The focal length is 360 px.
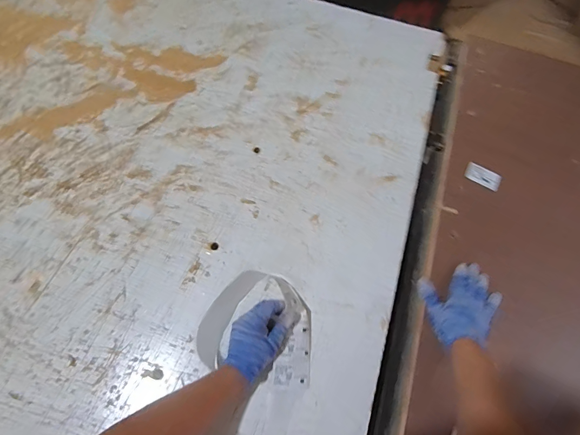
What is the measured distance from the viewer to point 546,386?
57.7cm

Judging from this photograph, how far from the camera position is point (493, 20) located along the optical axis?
207.1 cm

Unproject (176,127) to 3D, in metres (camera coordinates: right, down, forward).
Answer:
(-0.233, -0.186, 0.770)

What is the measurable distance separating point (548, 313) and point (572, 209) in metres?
0.219

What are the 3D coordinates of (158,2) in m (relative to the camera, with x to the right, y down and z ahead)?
(-0.326, -0.539, 0.935)

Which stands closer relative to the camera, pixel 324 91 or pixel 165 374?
pixel 165 374

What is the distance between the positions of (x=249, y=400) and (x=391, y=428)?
22.2 centimetres

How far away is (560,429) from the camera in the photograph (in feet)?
1.735

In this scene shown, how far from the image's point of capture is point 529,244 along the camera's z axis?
0.715 metres

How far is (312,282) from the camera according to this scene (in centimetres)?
63.3

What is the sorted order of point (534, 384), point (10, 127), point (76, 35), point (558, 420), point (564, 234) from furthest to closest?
point (76, 35)
point (10, 127)
point (564, 234)
point (534, 384)
point (558, 420)

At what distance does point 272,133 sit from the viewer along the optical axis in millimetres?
760

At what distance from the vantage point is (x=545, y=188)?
28.60 inches

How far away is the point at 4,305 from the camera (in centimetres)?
62.9

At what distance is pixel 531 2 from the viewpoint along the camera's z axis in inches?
74.98

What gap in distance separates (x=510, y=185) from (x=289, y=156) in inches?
19.82

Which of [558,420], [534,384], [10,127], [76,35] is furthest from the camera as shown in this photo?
[76,35]

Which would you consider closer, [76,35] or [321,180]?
[321,180]

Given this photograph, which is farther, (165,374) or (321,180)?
(321,180)

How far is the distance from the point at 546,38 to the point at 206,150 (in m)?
2.118

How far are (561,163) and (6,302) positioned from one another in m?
1.068

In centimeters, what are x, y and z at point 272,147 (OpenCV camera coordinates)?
(-3.4, -14.5, 74.8)

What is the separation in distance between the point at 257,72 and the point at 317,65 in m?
0.140
